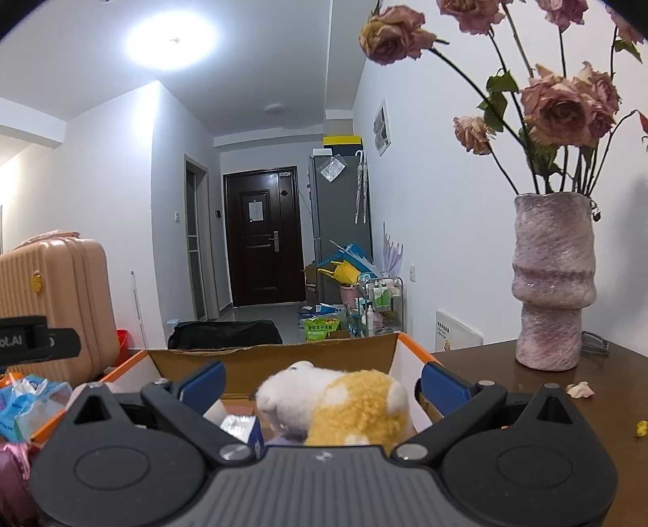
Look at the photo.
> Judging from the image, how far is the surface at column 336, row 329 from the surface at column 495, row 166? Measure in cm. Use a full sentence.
distance from the surface at column 336, row 329 to the surface at column 495, row 166 is roughly 200.4 centimetres
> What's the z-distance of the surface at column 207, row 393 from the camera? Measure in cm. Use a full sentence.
Along the camera's viewing axis, the surface at column 207, row 393 is 10.8 centimetres out.
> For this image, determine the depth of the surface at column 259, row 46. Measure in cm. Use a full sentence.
The depth of the surface at column 259, row 46 is 197.3 centimetres.
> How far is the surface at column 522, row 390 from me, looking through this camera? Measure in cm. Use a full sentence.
From the lens, the surface at column 522, row 390 is about 29.9 centimetres away.
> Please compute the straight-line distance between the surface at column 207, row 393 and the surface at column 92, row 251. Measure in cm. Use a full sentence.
Going straight from the surface at column 207, row 393 to the surface at column 92, row 251 covers 44.7 centimetres.
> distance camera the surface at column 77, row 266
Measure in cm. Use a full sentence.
Seen from the camera, the surface at column 77, row 266 lies at a depth of 34.0 centimetres.
